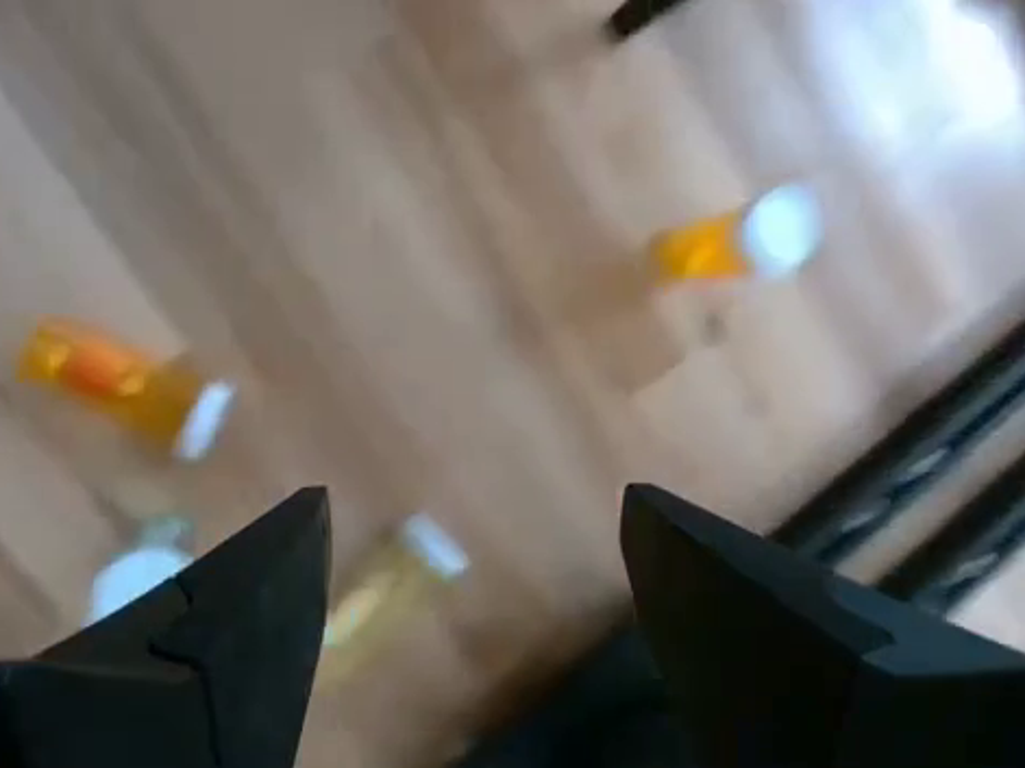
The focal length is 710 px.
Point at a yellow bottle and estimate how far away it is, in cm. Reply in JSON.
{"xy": [157, 394], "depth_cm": 24.8}
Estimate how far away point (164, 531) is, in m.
0.253
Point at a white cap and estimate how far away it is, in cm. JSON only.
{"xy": [782, 227], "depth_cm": 22.6}
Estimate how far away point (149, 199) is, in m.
0.245
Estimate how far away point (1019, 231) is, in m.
0.343
